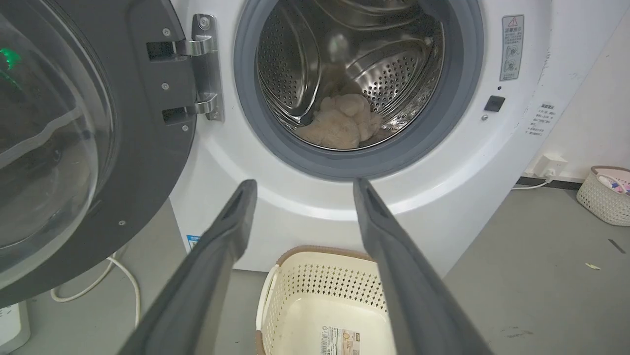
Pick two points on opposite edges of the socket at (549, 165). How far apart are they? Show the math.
Actual size ≈ 10.9 cm
Opposite edges: (542, 177), (557, 155)
Size in pixels = √((557 − 542)² + (177 − 155)²) = 27 px
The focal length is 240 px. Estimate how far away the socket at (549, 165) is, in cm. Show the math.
Distance from the camera = focal length × actual size ÷ size in pixels = 240 × 10.9 ÷ 27 = 96.9 cm
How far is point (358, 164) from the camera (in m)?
0.429
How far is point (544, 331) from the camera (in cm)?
54.0
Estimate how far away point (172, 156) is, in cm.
31.8
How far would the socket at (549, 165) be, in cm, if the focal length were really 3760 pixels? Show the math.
Distance from the camera = focal length × actual size ÷ size in pixels = 3760 × 10.9 ÷ 27 = 1517.9 cm
